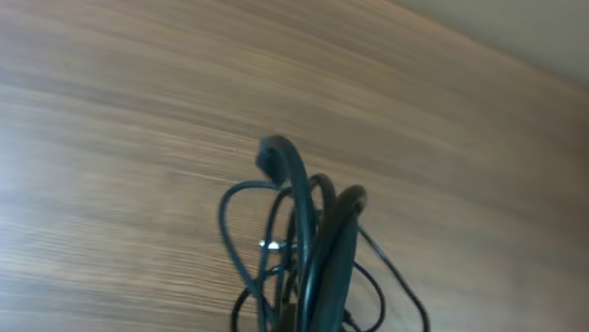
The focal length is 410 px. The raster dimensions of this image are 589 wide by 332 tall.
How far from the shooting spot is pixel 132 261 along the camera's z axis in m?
0.303

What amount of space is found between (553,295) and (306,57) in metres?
0.376

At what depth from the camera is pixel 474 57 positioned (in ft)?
1.693

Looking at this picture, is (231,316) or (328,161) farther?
(328,161)

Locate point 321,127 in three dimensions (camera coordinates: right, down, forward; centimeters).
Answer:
(2.7, -3.8, 40.0)

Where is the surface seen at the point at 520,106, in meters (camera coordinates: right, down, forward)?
(0.296, -0.078, 0.516)

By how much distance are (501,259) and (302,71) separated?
0.291 meters

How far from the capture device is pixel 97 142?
32.5cm

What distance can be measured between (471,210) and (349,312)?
0.609 feet

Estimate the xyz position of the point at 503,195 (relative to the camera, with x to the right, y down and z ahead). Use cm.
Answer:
(24.2, 3.4, 45.2)

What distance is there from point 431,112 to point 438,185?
8.9 cm

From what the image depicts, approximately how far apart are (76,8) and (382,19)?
12.58 inches

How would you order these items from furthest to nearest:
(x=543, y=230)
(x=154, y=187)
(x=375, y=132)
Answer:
(x=543, y=230), (x=375, y=132), (x=154, y=187)

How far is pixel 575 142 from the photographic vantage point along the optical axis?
53.1cm

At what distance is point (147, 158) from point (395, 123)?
25.4 cm

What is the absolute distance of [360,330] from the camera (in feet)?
1.121

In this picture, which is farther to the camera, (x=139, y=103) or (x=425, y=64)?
(x=425, y=64)

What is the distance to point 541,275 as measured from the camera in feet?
1.413

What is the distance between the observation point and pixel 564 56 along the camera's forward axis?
0.544 m

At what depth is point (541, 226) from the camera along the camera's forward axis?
1.494ft

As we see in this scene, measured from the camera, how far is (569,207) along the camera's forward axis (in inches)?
19.06

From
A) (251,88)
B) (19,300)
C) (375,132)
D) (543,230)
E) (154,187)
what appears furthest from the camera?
(543,230)

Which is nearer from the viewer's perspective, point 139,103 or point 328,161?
point 139,103
